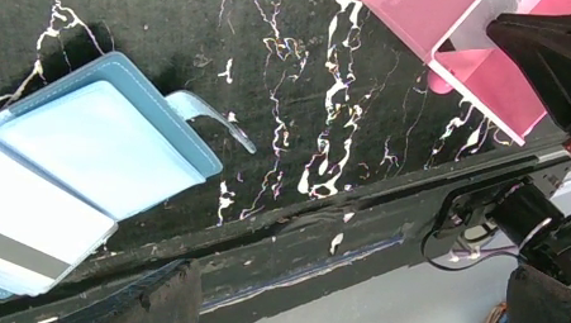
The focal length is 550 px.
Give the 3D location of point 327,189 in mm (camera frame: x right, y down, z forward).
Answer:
(35, 23, 443)

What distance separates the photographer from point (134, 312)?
109mm

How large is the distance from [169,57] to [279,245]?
8.48 inches

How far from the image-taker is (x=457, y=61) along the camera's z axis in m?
0.397

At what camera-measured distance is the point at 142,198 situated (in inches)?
13.13

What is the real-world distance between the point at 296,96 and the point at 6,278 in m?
0.196

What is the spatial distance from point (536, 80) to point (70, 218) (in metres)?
0.284

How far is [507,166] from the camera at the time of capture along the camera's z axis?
1.858 ft

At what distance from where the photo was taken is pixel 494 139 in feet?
1.693

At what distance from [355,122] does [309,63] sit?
7.4 cm

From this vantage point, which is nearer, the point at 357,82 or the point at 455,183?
the point at 357,82

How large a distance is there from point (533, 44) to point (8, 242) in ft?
1.013

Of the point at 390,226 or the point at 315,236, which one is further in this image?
the point at 390,226

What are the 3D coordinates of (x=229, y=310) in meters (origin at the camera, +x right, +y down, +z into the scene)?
(-0.049, 0.134, 0.492)

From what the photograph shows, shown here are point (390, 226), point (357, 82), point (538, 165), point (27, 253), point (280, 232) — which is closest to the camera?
point (27, 253)

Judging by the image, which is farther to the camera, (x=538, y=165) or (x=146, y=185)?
(x=538, y=165)

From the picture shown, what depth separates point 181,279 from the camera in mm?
136

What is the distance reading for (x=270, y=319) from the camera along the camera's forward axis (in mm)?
540

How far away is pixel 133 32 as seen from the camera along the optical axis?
283 millimetres

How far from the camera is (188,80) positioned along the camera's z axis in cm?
31.4

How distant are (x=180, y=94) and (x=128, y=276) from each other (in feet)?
0.556

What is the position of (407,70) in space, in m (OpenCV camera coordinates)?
(0.088, -0.065, 0.391)

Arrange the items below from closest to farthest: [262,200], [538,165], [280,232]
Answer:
1. [262,200]
2. [280,232]
3. [538,165]
